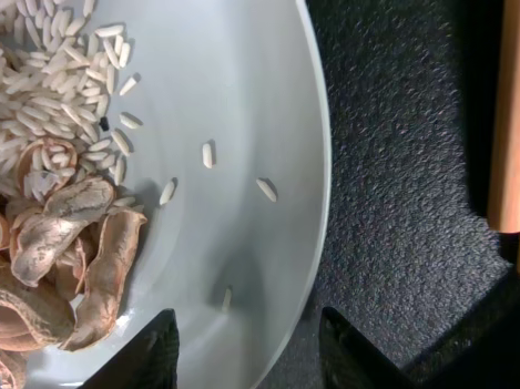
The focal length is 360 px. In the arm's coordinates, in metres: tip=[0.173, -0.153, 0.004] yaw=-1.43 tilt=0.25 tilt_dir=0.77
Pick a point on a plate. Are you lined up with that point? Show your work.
Plate: pixel (226, 92)
Spot straight below the gripper: (248, 327)
Gap right in the image ≈ -0.007 m
Gap up in the image ≈ 0.060 m
Image right, in the arm's axes = (cos(yaw), sin(yaw)) = (cos(-1.43), sin(-1.43)) = (0.140, -0.990)
Image up, in the arm's axes = (-sin(yaw), cos(yaw)) = (0.990, 0.140)
Move = gap right · image right + gap up · image up = -0.007 · (0.140, -0.990) + 0.060 · (0.990, 0.140) = (0.058, 0.015) m
Target = tip + move = (0.173, -0.153) + (0.058, 0.015) = (0.231, -0.138) m
Distance to move = √(0.058² + 0.015²) = 0.060 m
Lined up (within 0.02 m)? 0.060 ≥ 0.02, so no
